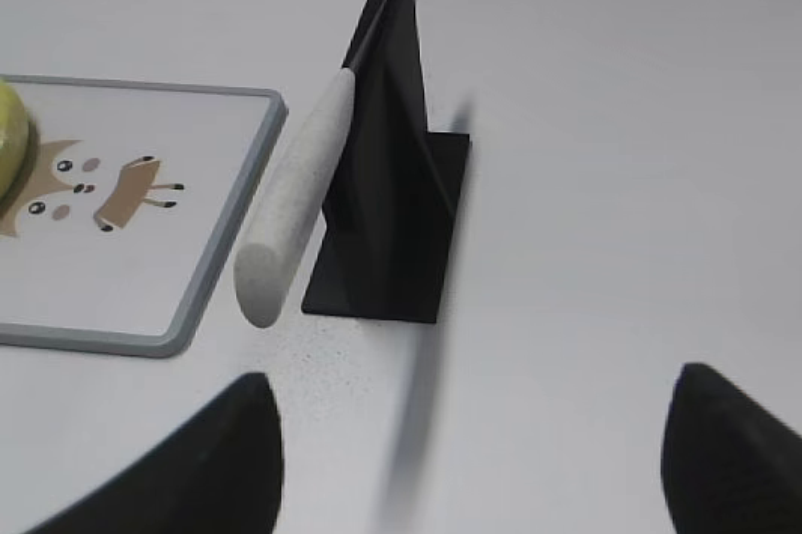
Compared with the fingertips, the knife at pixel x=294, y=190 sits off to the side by 3 inches to the left.
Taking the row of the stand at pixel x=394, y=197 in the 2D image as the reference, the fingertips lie below it.
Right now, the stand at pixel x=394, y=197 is 12 inches from the gripper tips.
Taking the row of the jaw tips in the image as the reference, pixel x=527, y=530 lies below it.
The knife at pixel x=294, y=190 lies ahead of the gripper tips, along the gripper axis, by 7 inches.
